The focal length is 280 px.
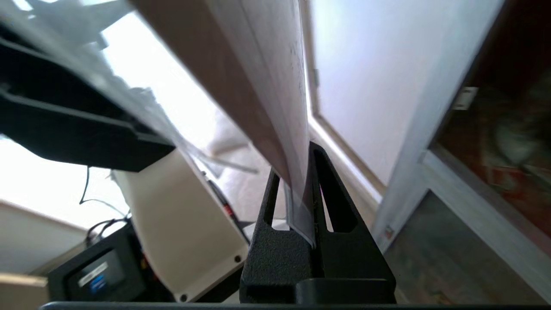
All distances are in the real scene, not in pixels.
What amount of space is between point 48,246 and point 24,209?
0.253m

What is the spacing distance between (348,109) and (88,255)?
0.898 meters

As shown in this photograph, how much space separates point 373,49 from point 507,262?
55.0 cm

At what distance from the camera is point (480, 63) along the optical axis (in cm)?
25.6

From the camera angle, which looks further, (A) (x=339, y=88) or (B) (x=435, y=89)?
(A) (x=339, y=88)

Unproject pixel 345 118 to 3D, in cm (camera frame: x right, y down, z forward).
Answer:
(28.1, -14.1, 112.3)

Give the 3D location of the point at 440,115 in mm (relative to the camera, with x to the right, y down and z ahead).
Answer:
(190, -44, 320)

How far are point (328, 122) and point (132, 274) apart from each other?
3.558 ft

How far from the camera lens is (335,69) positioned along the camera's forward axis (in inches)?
38.30

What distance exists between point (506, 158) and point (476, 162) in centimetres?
3.3

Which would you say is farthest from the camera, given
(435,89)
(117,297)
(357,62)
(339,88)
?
(339,88)

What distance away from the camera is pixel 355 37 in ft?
2.490

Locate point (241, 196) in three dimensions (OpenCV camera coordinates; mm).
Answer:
(-165, 210, 1363)

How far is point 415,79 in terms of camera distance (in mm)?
640

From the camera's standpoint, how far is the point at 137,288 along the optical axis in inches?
15.69

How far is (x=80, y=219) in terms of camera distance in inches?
49.70

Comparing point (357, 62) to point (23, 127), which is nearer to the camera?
point (23, 127)

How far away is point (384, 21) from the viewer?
0.627 meters

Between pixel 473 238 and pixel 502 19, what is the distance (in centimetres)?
30.1

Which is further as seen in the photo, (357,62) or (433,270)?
(357,62)

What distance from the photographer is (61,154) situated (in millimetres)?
211

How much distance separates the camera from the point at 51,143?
0.202m

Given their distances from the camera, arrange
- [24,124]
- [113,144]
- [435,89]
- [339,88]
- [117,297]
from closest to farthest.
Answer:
[24,124] < [113,144] < [435,89] < [117,297] < [339,88]
